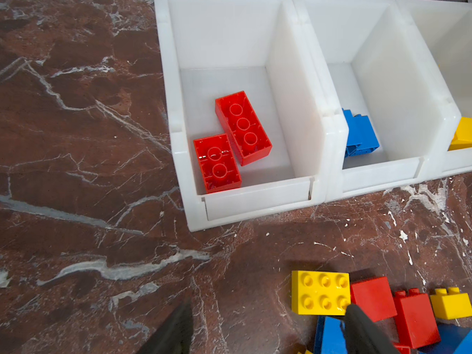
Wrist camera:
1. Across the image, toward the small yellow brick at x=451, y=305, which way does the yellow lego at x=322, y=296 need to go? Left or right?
Right
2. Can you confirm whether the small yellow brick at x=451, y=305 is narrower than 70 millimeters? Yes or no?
Yes
